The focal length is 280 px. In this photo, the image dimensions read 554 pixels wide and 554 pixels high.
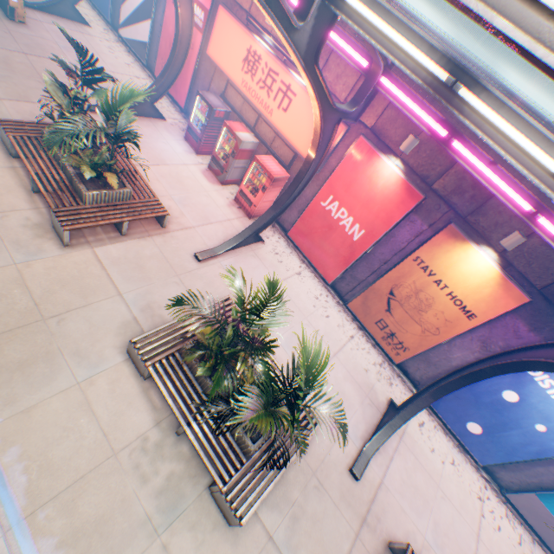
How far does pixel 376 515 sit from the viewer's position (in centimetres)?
657

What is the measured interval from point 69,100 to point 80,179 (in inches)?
71.3

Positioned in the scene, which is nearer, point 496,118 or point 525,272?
point 496,118

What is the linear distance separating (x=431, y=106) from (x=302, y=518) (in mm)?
9412

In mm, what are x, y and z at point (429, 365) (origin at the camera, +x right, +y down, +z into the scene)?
(4999, 2903, 9062)

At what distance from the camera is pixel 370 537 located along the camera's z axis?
622cm

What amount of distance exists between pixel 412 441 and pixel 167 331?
787cm

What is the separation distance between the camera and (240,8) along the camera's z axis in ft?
31.3

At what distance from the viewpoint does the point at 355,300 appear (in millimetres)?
9961

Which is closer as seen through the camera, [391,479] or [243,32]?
[391,479]

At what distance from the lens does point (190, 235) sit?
8.86 meters

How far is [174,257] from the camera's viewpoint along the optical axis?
8.05m

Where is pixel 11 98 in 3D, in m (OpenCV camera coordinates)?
(-8.19, -5.52, 8.55)

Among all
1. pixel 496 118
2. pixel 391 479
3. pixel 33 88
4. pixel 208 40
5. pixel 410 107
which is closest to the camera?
pixel 496 118

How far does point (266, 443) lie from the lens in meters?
5.70

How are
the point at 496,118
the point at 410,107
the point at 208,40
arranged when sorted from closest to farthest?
the point at 496,118 → the point at 410,107 → the point at 208,40

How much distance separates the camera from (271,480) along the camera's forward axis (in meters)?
5.41

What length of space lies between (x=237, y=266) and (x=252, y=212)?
8.71 ft

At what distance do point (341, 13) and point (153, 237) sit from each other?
6667 mm

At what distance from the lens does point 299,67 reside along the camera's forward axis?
16.0ft

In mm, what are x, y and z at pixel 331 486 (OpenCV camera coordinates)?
(1259, 4884, 6445)

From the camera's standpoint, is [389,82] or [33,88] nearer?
[389,82]

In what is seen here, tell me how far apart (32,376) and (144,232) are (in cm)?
438
